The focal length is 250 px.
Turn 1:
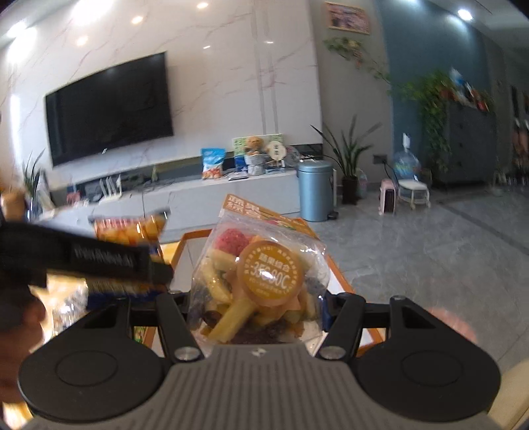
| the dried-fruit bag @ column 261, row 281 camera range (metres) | 0.1 |
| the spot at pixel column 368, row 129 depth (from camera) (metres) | 2.0 |
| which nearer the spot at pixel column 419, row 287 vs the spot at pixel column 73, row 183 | spot at pixel column 419, row 287 |
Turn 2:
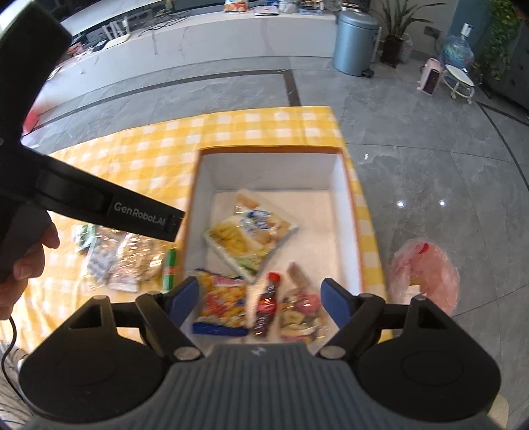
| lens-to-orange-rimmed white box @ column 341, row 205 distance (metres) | 0.4 |
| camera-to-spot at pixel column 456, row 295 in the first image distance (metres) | 0.8 |
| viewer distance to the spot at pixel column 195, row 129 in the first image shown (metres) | 1.8 |
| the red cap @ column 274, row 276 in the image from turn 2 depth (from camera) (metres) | 0.3 |
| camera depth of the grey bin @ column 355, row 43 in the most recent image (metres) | 1.1 |
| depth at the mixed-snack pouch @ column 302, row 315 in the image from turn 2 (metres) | 0.3 |
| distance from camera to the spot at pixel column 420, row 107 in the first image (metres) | 1.9 |
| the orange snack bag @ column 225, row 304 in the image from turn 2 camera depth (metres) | 0.3 |
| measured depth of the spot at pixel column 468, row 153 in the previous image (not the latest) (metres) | 1.9 |
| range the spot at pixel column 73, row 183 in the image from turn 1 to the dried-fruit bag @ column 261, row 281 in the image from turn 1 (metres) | 2.4 |
